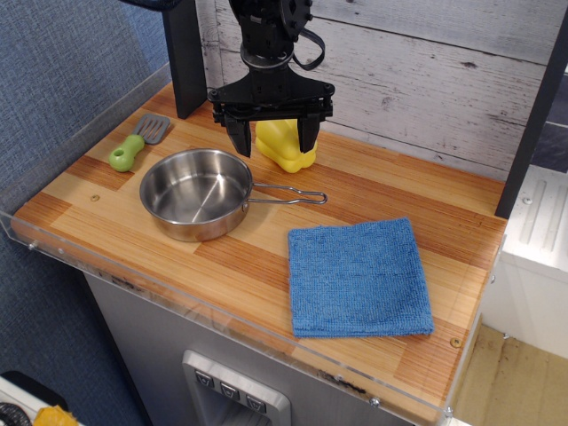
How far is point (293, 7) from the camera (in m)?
0.38
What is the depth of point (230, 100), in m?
0.43
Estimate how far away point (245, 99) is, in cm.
43.4
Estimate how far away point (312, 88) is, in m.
0.44
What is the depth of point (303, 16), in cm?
38.3
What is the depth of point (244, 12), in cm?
37.0
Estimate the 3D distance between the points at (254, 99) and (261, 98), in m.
0.007
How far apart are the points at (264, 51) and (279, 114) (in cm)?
7.4
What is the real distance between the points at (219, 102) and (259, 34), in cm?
7.9
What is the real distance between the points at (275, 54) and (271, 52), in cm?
0.3
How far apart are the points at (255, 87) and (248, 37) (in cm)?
4.4
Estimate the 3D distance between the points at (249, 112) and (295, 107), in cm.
3.8
